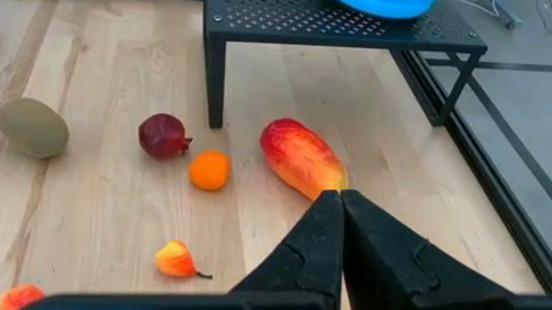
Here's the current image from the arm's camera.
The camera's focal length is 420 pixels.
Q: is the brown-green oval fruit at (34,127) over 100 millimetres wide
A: no
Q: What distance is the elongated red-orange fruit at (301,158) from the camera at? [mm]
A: 435 millimetres
